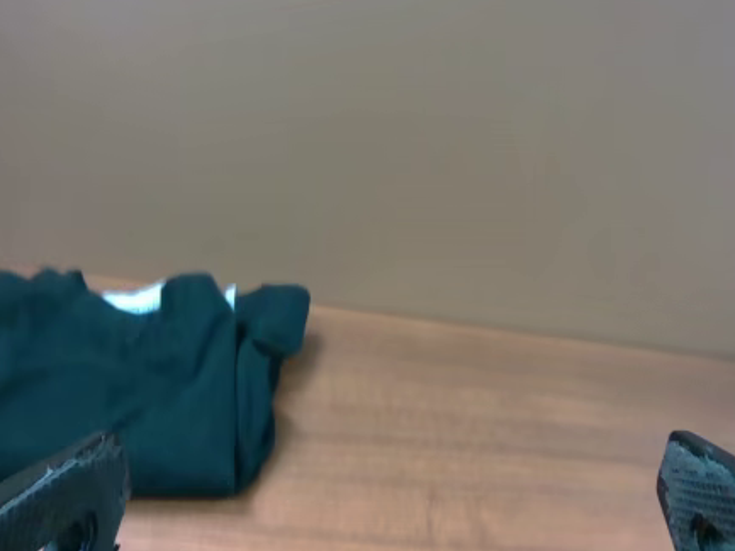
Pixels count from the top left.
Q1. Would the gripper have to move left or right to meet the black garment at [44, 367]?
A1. Left

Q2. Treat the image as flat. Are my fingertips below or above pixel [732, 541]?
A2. Above

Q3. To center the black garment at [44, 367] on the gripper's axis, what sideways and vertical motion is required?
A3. Left: 246 mm, then down: 160 mm

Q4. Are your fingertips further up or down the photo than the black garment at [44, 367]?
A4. Down

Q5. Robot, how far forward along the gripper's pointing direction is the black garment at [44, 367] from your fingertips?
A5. 240 mm

